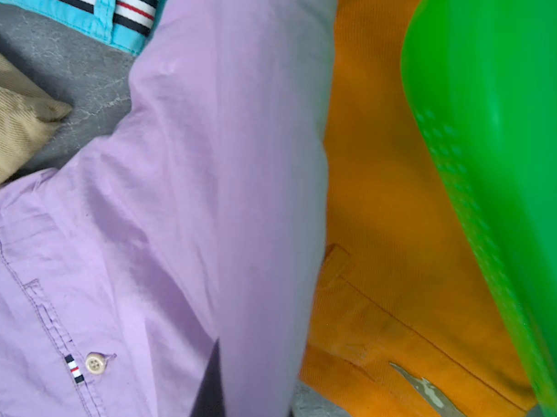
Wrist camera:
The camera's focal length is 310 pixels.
Depth estimate for pixel <425, 388>, please. Measure in cm. -> Approximately 20.3cm
Distance of pixel <476, 351> relative to pixel <362, 361> (cm)? -> Approximately 6.3cm
Find the distance between pixel <362, 361> and the camera. Measure in cm. -> Approximately 20.2cm
